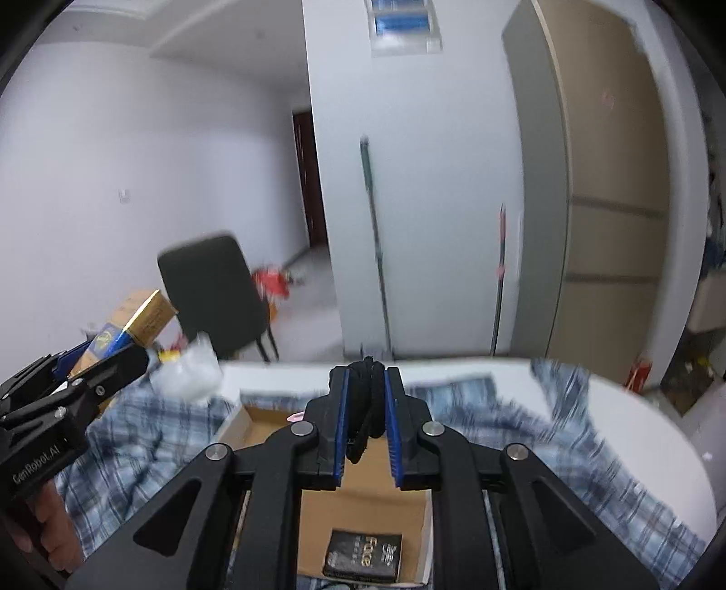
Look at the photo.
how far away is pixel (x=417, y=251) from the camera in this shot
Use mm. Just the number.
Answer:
1295
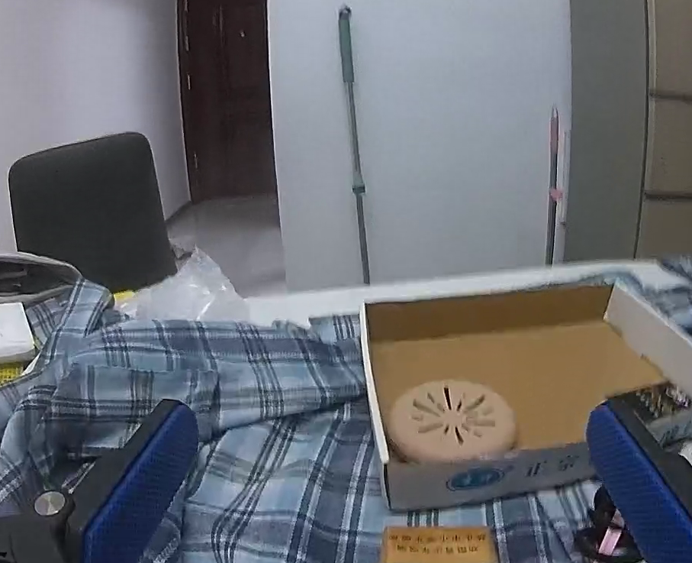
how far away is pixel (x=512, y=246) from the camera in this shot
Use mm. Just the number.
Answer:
1513
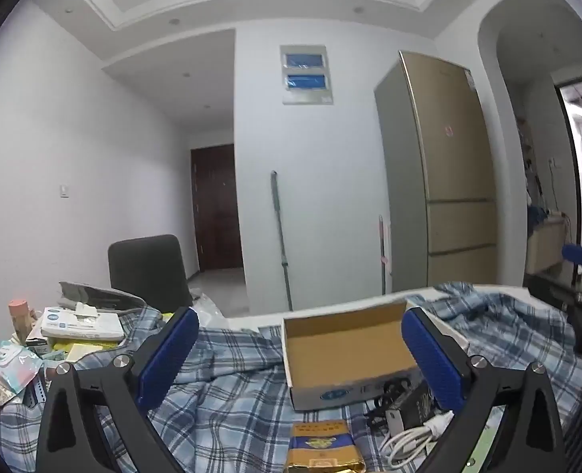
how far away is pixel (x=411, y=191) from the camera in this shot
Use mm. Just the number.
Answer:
1167
